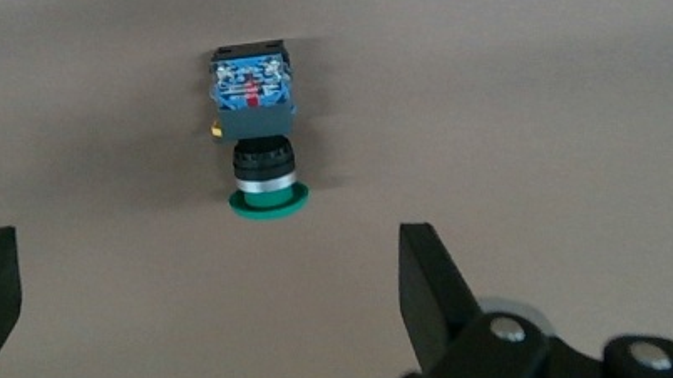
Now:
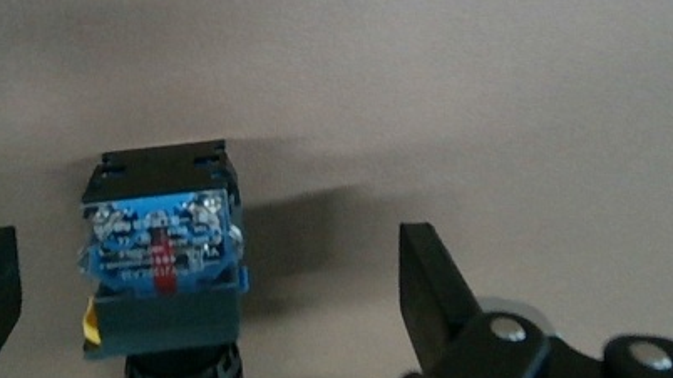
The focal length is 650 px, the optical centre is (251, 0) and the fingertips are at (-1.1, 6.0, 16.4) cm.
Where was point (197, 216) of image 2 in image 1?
[267, 68]
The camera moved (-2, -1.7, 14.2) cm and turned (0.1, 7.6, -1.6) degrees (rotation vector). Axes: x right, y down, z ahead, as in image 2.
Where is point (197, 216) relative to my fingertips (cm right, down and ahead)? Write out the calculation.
Match in image 1: (267, 68)
Lens distortion: small
Without the rotation = (267, 68) rotated by (-0.1, -7.6, 1.6) degrees = (179, 69)
Parallax in y = 69 - 216 = -147 px
Pixels from centre = 69 - 0 = 69 px
Depth = (focal length * move down - pixels from centre * move ahead) / parallax = (650 * (-1.7) - 69 * 14.2) / (-147) = (-1105 - 979.8) / (-147) = -2084.8 / (-147) = 14.2 cm
Right of the camera = (x - centre x) * depth / focal length = (197 - 251) * 14.2 / 650 = -1.2 cm
Down from the camera = (y - centre y) * depth / focal length = (216 - 0) * 14.2 / 650 = 4.7 cm
Offset = (right, down, depth) - fingertips = (-1.2, 4.7, 14.2) - (-1.1, 6.0, 16.4) = (-0.1, -1.3, -2.2) cm
Between the fingers? maybe
